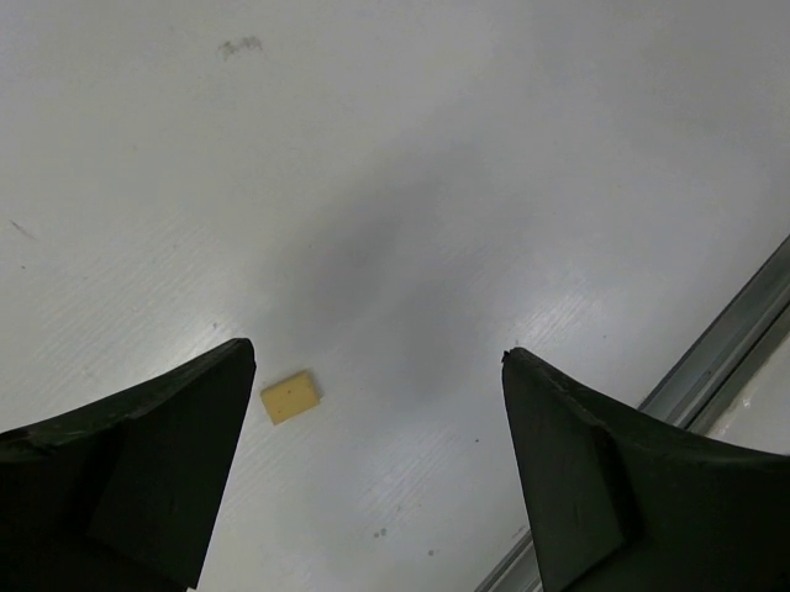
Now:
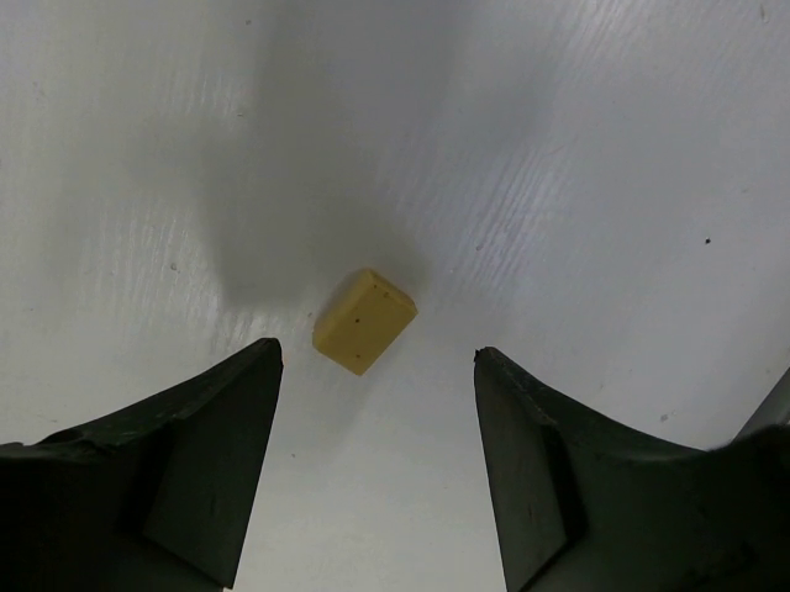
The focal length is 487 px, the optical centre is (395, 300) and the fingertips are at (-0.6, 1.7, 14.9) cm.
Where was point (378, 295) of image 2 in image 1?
[305, 384]
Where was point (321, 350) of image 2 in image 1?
[262, 401]
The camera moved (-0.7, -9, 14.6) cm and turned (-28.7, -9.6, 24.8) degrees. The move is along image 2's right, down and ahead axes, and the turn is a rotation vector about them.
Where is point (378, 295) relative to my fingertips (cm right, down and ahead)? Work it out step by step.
Same point in image 1: (305, 384)
Lens distortion: small
Corrected for the turn = (305, 384) rotated by (28.7, 9.6, -24.8) degrees = (376, 154)
Parallax in y = 154 - 295 = -141 px
Pixels from centre = 154 - 300 = -146 px
Depth = (focal length × move down - pixels from centre × move ahead) / parallax = (487 × (-9) - (-146) × 14.6) / (-141) = (-4383 - (-2131.6)) / (-141) = -2251.4 / (-141) = 16.0 cm
Right of the camera = (x - centre x) × depth / focal length = (378 - 395) × 16.0 / 487 = -0.6 cm
Down from the camera = (y - centre y) × depth / focal length = (295 - 300) × 16.0 / 487 = -0.2 cm
From the fingertips = (right, down, depth) - fingertips = (-0.6, -0.2, 16.0) - (-0.6, 1.7, 14.9) = (0.0, -1.9, 1.1) cm
Would the fingertips close on that exact spot? no
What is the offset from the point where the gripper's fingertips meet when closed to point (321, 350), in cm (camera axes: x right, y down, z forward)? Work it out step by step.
Same point in image 1: (262, 401)
Lens distortion: small
Corrected for the turn = (262, 401) rotated by (28.7, 9.6, -24.8) degrees = (346, 188)
Parallax in y = 188 - 350 = -162 px
Pixels from centre = 188 - 300 = -112 px
Depth = (focal length × move down - pixels from centre × move ahead) / parallax = (487 × (-9) - (-112) × 14.6) / (-162) = (-4383 - (-1635.2)) / (-162) = -2747.8 / (-162) = 17.0 cm
Right of the camera = (x - centre x) × depth / focal length = (321 - 395) × 17.0 / 487 = -2.6 cm
Down from the camera = (y - centre y) × depth / focal length = (350 - 300) × 17.0 / 487 = 1.7 cm
From the fingertips = (right, down, depth) - fingertips = (-2.6, 1.7, 17.0) - (-0.6, 1.7, 14.9) = (-2.0, 0.0, 2.1) cm
Would the fingertips close on that exact spot? maybe
